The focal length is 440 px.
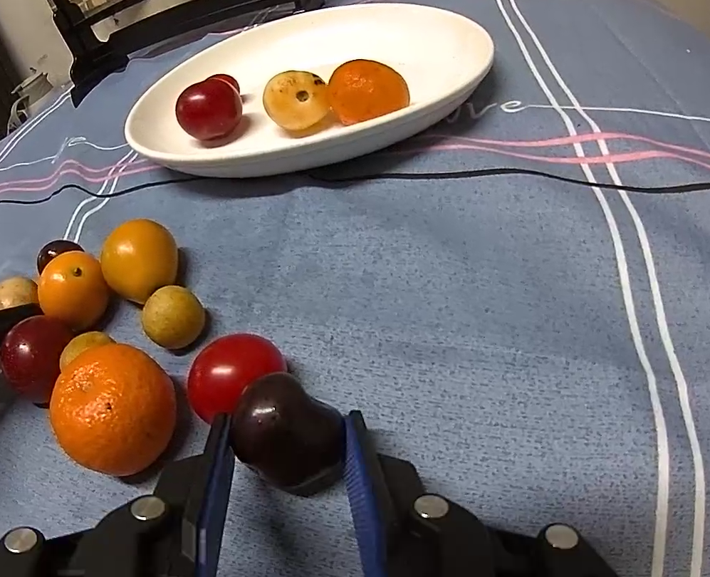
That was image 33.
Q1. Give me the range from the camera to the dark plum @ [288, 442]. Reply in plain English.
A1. Maybe 10.2 cm.

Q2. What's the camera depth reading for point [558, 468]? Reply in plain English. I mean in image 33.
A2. Roughly 10.9 cm from the viewpoint.

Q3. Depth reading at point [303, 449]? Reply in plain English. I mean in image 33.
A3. About 10.3 cm from the camera.

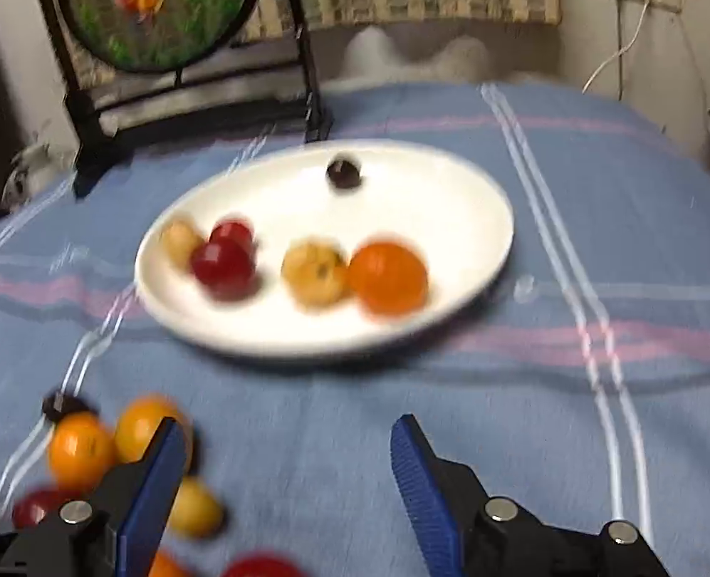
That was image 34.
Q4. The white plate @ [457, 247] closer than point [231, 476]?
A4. No.

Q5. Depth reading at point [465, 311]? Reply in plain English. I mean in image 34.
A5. Estimated at 24.0 cm.

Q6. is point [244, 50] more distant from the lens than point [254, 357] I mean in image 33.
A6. Yes.

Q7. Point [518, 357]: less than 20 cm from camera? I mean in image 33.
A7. Yes.

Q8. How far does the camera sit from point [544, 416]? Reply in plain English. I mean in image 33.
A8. Point [544, 416] sits about 12.0 cm away.

